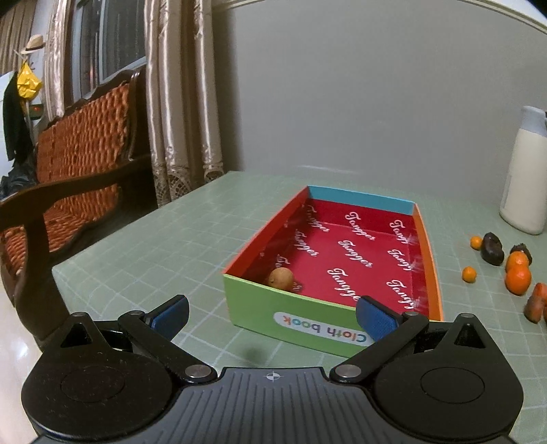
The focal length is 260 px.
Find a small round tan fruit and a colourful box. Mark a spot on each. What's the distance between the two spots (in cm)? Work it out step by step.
Small round tan fruit: at (282, 278), depth ~ 23.7 cm
Colourful box: at (346, 245), depth ~ 32.9 cm
Offset in the image plane ~ 9.2 cm
Depth offset = 32.9 - 23.7 = 9.2 cm
Straight-line distance = sqrt(offset in the image plane**2 + depth offset**2) = sqrt(9.2**2 + 9.2**2) = 13.0 cm
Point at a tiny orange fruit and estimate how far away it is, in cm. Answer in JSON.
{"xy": [468, 273], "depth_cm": 24.2}
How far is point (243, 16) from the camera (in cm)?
52.8
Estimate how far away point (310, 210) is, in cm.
39.0
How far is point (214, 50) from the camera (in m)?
0.612
